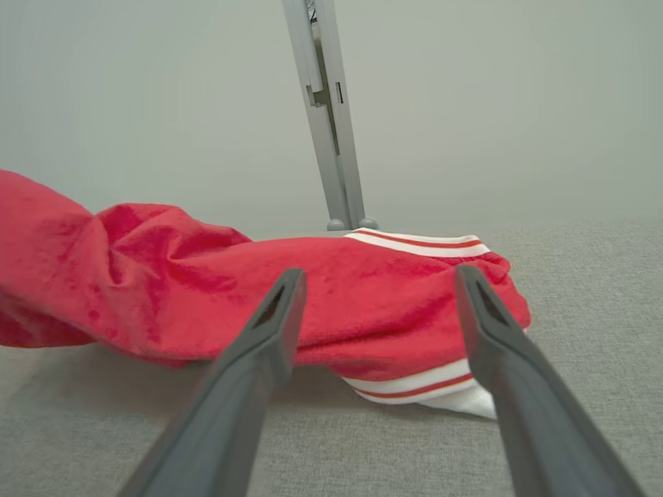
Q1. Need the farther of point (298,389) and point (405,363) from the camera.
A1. Point (298,389)

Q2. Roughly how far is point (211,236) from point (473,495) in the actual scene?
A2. 20.7 cm

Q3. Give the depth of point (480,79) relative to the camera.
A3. 58.8 cm

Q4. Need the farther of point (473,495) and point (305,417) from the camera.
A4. Point (305,417)

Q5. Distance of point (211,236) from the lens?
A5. 25.0 cm

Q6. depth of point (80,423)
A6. 25.6 cm

